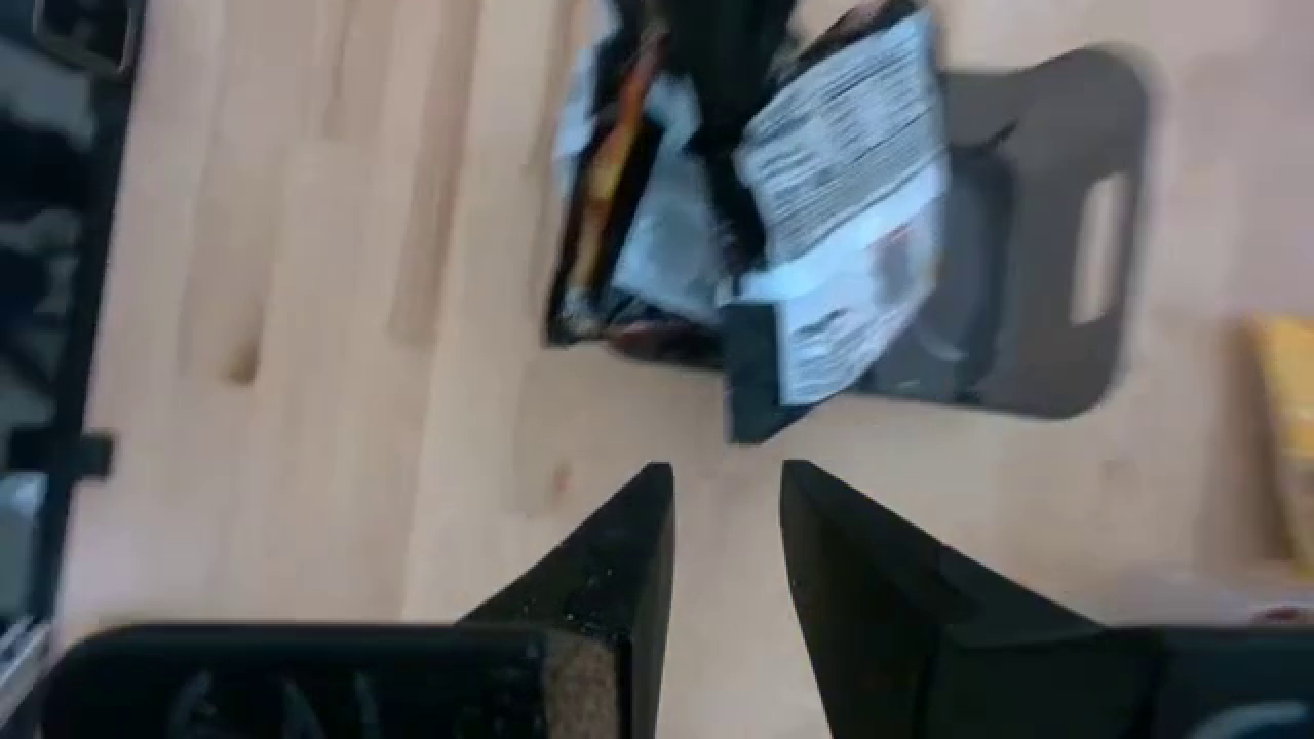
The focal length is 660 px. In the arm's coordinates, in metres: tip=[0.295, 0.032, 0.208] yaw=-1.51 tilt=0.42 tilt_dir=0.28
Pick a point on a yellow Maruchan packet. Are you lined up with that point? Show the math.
Yellow Maruchan packet: at (1284, 335)
Going straight down, the gripper lands at: (725, 435)
Offset right in the image: about 0.247 m
Offset up in the image: about 0.046 m
Image right, in the arm's axes = (cos(yaw), sin(yaw)) = (cos(-1.51), sin(-1.51)) = (0.061, -0.998)
Image up, in the arm's axes = (-sin(yaw), cos(yaw)) = (0.998, 0.061)
Move = offset right * image right + offset up * image up = 0.247 * (0.061, -0.998) + 0.046 * (0.998, 0.061) = (0.061, -0.244) m
Target = tip + move = (0.295, 0.032) + (0.061, -0.244) = (0.356, -0.212) m
Length of the move = sqrt(0.061^2 + (-0.244)^2) = 0.252 m
Lined up (within 0.02 m)? 0.252 >= 0.02, so no
